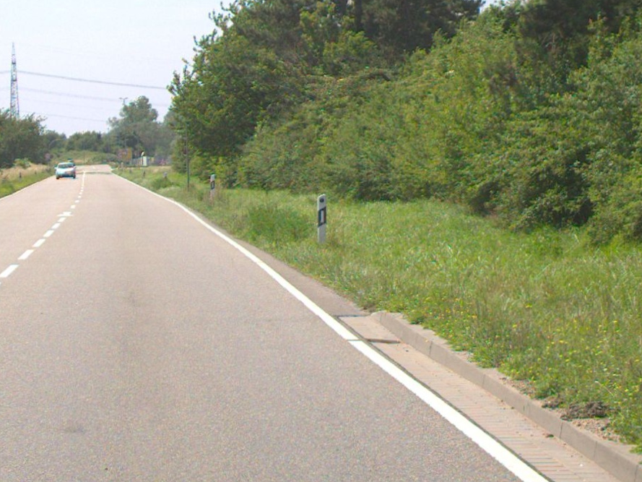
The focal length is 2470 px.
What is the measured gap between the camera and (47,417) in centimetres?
1501

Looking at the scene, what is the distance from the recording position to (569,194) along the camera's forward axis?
3905 cm

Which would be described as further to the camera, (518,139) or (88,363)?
(518,139)

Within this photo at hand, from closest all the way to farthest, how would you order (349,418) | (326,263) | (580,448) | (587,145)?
(580,448) → (349,418) → (326,263) → (587,145)

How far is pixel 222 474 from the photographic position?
40.2 feet

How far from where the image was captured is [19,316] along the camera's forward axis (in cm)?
2445

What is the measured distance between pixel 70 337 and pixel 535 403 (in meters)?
7.16

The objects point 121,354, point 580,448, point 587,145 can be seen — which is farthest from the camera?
point 587,145

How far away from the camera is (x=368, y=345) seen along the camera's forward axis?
2071 cm

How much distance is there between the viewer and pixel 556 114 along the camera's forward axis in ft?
130

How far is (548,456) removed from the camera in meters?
13.0

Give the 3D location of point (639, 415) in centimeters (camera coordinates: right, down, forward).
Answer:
(171, 93, 1346)

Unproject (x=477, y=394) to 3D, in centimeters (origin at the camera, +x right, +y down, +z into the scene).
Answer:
(102, 100, 1631)

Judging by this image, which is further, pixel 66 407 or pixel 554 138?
pixel 554 138

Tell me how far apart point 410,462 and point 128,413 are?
122 inches

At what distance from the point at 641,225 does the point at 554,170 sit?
5636 mm

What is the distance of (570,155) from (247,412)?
79.9ft

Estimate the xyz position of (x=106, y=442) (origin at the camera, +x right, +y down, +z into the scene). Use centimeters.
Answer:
(-119, 111, 1375)

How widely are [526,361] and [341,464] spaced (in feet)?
14.7

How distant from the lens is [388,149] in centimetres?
6594

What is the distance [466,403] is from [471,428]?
142cm

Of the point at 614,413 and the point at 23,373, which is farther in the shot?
the point at 23,373

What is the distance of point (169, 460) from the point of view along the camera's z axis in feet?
41.6
